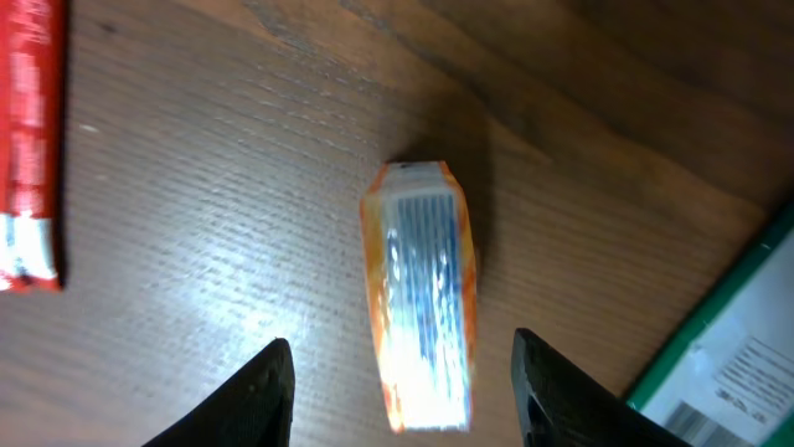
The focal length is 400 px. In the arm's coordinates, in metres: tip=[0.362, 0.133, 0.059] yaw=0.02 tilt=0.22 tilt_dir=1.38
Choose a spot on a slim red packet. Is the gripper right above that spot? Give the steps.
Slim red packet: pixel (31, 26)
Going straight down, the gripper lands at: (390, 342)
Offset right in the image ≈ -0.113 m
Offset up in the image ≈ 0.086 m
Image right, in the arm's axes = (cos(yaw), sin(yaw)) = (cos(0.02), sin(0.02)) = (1.000, 0.020)
Image up, in the arm's axes = (-sin(yaw), cos(yaw)) = (-0.020, 1.000)
Move = offset right · image right + offset up · image up = -0.113 · (1.000, 0.020) + 0.086 · (-0.020, 1.000) = (-0.115, 0.084) m
New position = tip + move = (0.362, 0.133) + (-0.115, 0.084) = (0.247, 0.217) m
Distance to move = √((-0.115)² + 0.084²) = 0.142 m
Lined up (within 0.02 m)? 0.142 ≥ 0.02, so no
